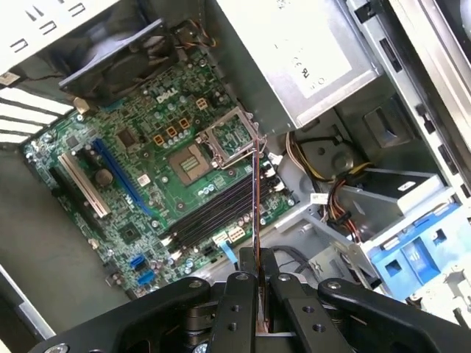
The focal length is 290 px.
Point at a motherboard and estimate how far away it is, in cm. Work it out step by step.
Pixel: (149, 172)
Edge pixels: (82, 232), (252, 121)
Size in pixels = √((252 - 82)² + (232 - 121)²) = 203 px
Physical size ≈ 24.8 cm
Depth = focal length × physical size / size in pixels = 290 × 24.8 / 203 = 35.4 cm
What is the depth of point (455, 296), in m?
0.240
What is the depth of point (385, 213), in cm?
26.2
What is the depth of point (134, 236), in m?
0.361
